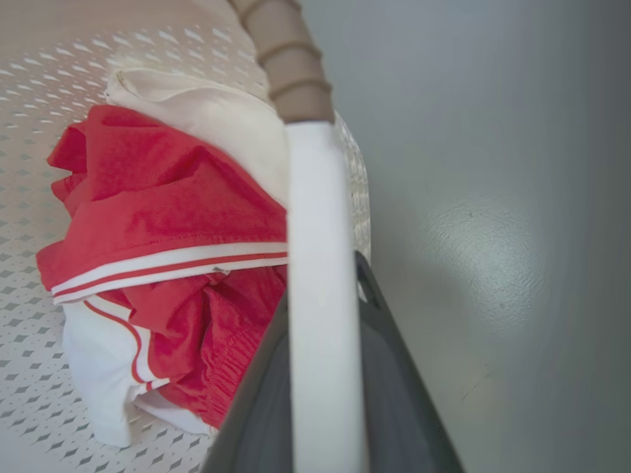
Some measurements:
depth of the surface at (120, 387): 185 millimetres.
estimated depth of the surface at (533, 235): 201 millimetres.
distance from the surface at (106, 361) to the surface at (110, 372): 7 millimetres.
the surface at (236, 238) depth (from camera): 171 millimetres.
